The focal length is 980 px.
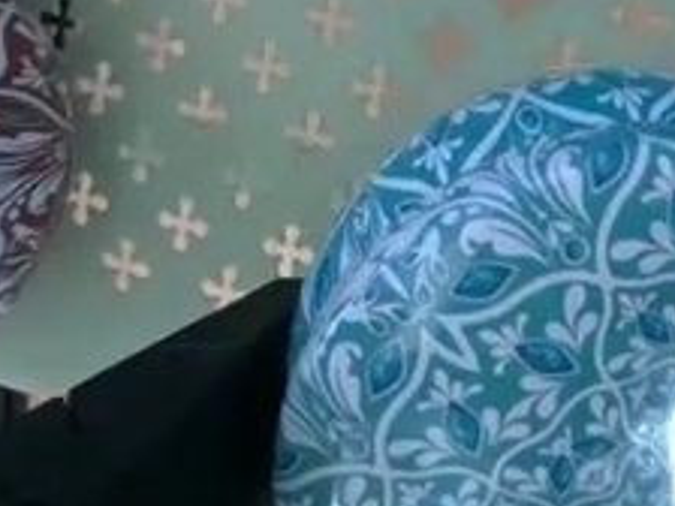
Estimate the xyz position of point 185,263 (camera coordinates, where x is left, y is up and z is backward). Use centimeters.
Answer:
(1.9, -0.1, -13.6)

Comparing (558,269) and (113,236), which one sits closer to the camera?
(558,269)

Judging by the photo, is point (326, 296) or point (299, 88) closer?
point (326, 296)

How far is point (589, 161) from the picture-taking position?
7.5 centimetres

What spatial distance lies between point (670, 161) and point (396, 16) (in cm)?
5.5

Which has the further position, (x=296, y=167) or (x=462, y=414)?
(x=296, y=167)

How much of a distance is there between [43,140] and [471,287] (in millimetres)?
68

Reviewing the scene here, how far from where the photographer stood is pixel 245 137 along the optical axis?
130mm

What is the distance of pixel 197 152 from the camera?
0.436 ft

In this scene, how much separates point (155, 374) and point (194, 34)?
0.200 ft

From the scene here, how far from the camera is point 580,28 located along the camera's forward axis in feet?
0.369

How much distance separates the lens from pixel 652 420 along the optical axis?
0.252 feet

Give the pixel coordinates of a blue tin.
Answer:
(634, 368)

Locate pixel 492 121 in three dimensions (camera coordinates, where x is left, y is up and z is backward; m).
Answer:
(-0.013, 0.011, -0.081)

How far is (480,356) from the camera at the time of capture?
78 mm

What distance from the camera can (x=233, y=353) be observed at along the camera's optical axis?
0.291 ft

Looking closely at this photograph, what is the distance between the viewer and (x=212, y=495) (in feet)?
0.274
